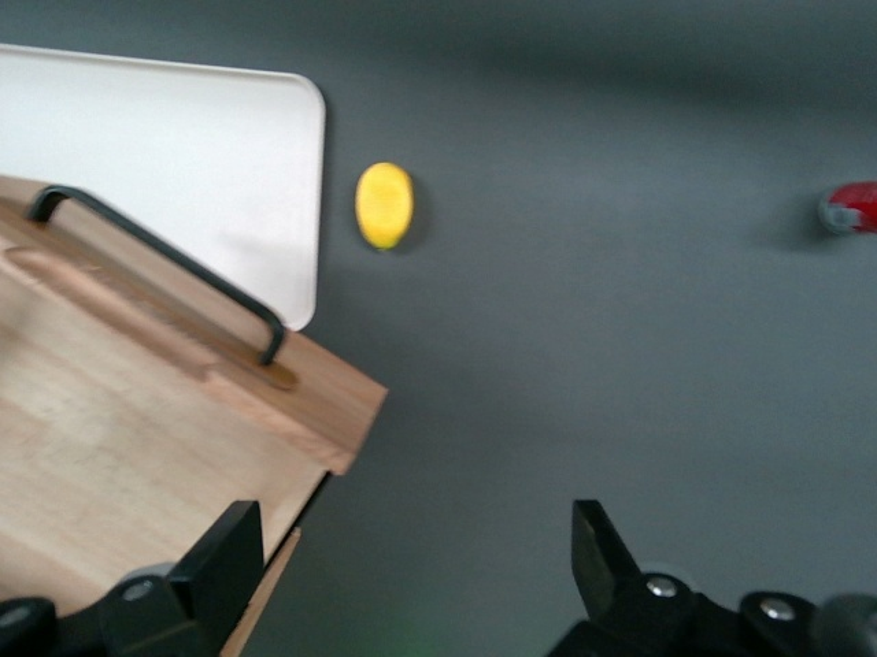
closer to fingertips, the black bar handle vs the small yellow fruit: the black bar handle
